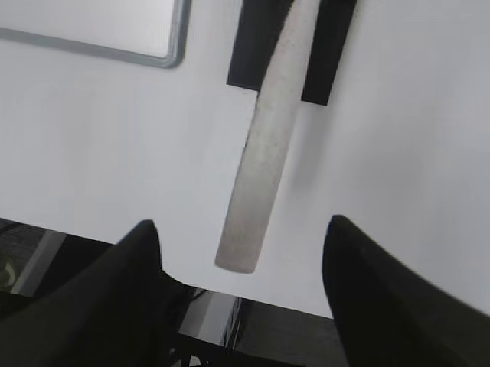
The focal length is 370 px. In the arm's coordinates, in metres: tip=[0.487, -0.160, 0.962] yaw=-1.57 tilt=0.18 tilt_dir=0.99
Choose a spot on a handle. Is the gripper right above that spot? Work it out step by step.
Handle: at (268, 145)
Where the gripper would land: (254, 201)
Error right in the image ≈ 0.005 m
Error up in the image ≈ 0.023 m
Image right, in the arm's axes = (cos(yaw), sin(yaw)) = (cos(-1.57), sin(-1.57)) = (0.001, -1.000)
Image up, in the arm's axes = (-sin(yaw), cos(yaw)) = (1.000, 0.001)
Move = error right × image right + error up × image up = 0.005 × (0.001, -1.000) + 0.023 × (1.000, 0.001) = (0.023, -0.005) m
Goal = tip + move = (0.487, -0.160) + (0.023, -0.005) = (0.510, -0.165) m
Length of the move = √(0.023² + (-0.005)²) = 0.024 m
Lined up (within 0.02 m)? 0.024 ≥ 0.02, so no
